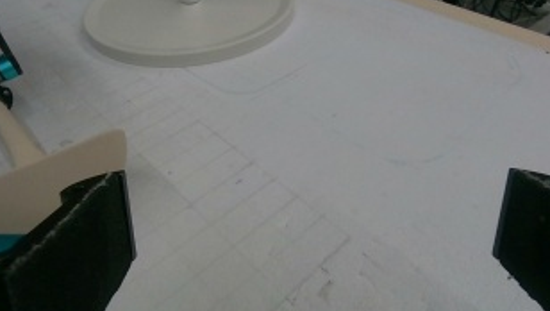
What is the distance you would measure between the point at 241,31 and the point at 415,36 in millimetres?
155

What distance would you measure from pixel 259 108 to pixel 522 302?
0.194 meters

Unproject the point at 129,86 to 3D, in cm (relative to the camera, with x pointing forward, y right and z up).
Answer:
(30.8, -11.5, 5.4)

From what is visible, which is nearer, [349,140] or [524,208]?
[524,208]

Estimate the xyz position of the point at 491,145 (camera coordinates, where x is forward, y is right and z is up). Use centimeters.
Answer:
(24.9, 13.9, 0.6)

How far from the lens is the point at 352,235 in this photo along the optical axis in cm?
20.3

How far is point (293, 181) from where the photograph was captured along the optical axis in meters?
0.232

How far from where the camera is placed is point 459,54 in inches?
12.90

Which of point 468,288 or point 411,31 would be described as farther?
point 411,31

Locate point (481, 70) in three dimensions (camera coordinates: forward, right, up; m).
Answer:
(0.309, 0.163, 0.067)

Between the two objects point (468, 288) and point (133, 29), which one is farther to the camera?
point (133, 29)

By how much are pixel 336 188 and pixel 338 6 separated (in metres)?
0.247

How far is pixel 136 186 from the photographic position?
0.763 ft

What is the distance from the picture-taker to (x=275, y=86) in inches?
11.91

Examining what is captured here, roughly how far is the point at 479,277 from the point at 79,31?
1.293 feet

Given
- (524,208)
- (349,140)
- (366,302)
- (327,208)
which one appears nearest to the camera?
(524,208)

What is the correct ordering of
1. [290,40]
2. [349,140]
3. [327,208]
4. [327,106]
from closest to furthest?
1. [327,208]
2. [349,140]
3. [327,106]
4. [290,40]

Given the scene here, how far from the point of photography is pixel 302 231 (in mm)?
206

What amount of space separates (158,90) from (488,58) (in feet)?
0.885

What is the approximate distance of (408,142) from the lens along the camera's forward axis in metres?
0.253

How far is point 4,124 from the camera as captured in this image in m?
0.244

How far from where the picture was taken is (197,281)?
0.187 metres
